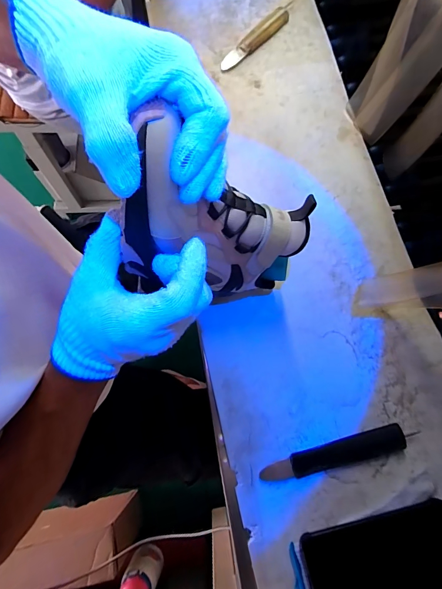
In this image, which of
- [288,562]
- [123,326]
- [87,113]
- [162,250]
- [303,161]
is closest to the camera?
[87,113]

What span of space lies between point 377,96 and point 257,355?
40.3 centimetres

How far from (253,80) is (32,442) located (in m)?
0.58

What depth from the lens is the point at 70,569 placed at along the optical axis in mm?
706

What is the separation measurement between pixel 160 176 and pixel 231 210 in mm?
82

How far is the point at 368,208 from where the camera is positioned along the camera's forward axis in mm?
471

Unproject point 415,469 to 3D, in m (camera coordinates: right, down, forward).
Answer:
(0.221, 0.200, 0.374)

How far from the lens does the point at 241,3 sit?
0.58 metres

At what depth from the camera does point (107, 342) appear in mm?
253

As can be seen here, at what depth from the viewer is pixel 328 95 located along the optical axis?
52.7 cm

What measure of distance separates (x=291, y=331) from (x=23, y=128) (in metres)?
0.86

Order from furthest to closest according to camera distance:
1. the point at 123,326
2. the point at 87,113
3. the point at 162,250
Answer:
the point at 162,250 → the point at 123,326 → the point at 87,113

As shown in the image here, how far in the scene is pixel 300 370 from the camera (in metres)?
0.41

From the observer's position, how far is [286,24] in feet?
1.86

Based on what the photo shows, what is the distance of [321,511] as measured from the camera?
1.185ft

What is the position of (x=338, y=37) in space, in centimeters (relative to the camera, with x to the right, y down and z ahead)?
(22.3, -48.6, 62.3)

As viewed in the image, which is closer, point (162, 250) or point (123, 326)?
point (123, 326)

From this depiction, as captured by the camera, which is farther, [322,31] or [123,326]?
[322,31]

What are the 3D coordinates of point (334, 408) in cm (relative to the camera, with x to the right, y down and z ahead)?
(13.7, 13.8, 39.8)

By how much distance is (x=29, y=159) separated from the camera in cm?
95.1

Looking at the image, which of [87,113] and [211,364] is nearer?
[87,113]

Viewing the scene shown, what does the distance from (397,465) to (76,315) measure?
1.253 feet

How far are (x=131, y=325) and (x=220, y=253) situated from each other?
0.386 ft
